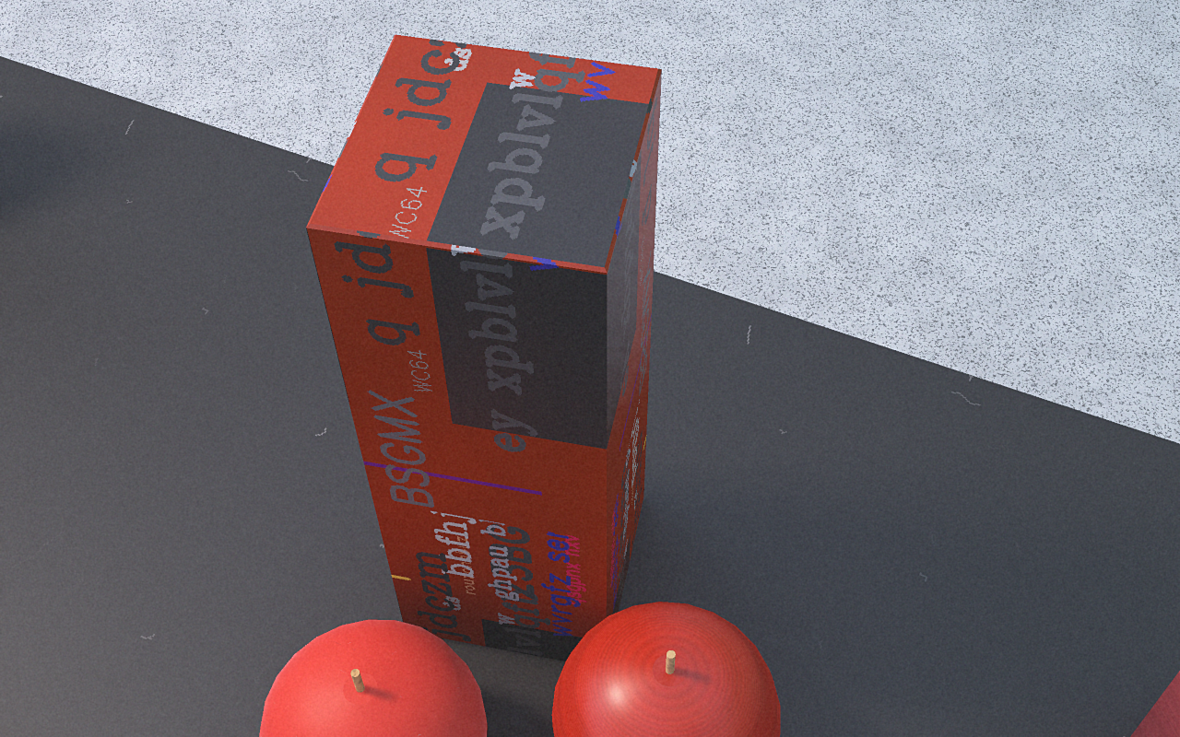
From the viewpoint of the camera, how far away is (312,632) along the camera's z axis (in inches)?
18.69

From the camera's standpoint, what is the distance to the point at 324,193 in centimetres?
32.2

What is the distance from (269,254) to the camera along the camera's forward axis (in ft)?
1.914

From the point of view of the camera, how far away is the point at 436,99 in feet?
1.121

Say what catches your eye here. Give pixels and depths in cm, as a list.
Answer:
- box (498, 330): 33.1 cm

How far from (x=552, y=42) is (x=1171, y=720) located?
135.5 cm

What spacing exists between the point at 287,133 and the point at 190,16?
0.847ft

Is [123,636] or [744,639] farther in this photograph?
[123,636]

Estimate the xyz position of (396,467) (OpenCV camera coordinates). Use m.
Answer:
(-0.055, 0.028, 0.391)

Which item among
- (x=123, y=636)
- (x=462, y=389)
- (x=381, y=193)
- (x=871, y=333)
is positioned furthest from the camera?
(x=871, y=333)

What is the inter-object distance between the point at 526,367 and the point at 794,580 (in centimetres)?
18.5

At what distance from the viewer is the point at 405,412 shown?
36.8 centimetres

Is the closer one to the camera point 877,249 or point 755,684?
point 755,684

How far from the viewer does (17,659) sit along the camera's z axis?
470 mm

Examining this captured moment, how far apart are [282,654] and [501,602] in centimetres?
8.4

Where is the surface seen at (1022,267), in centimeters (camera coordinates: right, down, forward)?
(44.9, -10.5, 143.3)

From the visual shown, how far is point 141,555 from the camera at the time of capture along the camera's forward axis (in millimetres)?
494

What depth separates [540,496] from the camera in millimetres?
387
